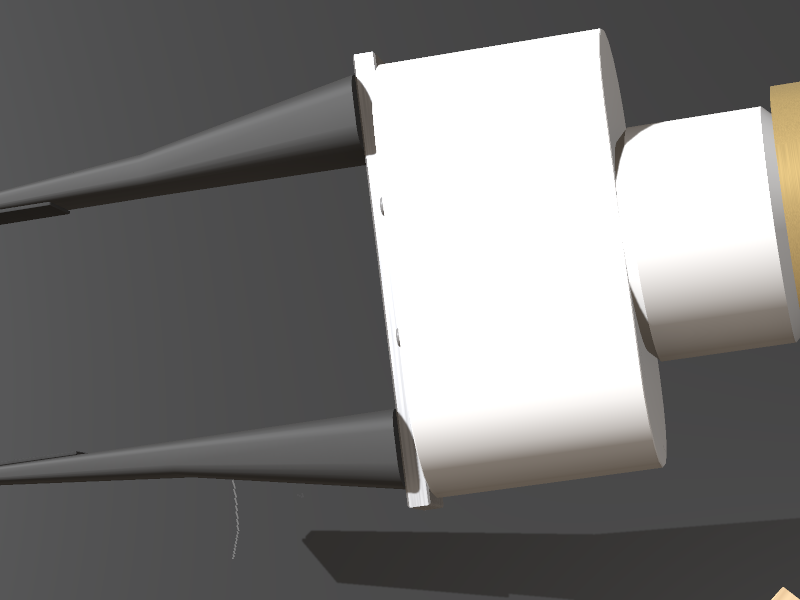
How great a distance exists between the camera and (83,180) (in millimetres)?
720

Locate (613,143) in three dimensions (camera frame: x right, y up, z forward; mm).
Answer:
(54, 40, 686)

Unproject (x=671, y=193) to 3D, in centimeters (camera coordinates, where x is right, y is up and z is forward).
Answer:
(6.7, 2.6, 66.9)

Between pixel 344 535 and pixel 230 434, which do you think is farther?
pixel 344 535

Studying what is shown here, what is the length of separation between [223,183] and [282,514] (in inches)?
6.10

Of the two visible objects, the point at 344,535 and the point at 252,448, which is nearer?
the point at 252,448

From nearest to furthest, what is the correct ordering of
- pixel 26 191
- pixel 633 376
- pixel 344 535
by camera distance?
pixel 633 376 < pixel 26 191 < pixel 344 535

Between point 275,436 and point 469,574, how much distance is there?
164 millimetres

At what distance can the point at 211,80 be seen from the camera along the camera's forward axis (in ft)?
2.947

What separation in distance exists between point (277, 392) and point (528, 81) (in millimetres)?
207

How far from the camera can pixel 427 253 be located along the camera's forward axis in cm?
68.4

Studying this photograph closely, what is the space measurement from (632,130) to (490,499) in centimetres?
19.9

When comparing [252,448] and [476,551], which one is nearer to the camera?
[252,448]

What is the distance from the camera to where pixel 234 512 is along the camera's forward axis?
33.28 inches

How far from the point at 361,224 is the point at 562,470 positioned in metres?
0.216

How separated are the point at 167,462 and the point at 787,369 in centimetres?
25.7

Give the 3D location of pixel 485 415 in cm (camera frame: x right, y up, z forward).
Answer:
(2.1, -2.9, 67.8)

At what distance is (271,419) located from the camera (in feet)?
2.813

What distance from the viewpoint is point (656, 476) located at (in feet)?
2.834

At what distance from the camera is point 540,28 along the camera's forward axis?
918 mm

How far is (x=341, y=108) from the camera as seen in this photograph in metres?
0.702

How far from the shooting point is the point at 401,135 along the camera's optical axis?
68.9 cm

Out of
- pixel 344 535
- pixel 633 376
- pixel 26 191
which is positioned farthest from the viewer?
pixel 344 535
